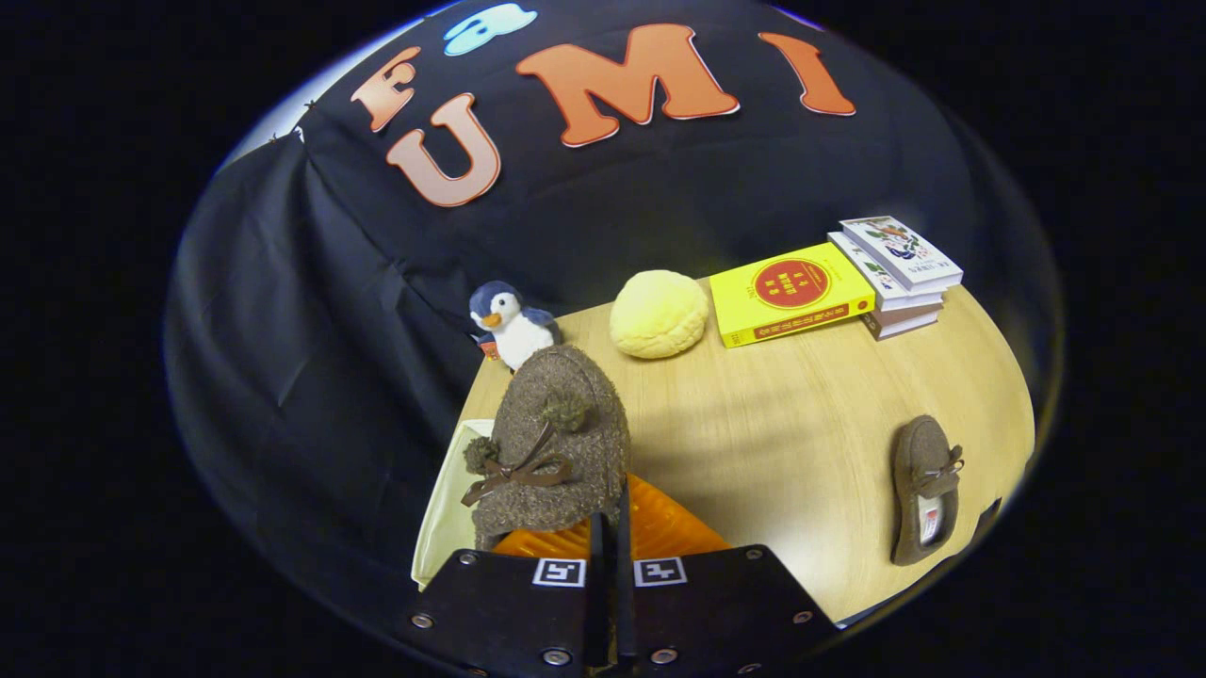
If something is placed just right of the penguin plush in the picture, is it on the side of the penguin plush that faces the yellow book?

Yes

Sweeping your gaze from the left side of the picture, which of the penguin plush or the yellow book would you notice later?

The yellow book

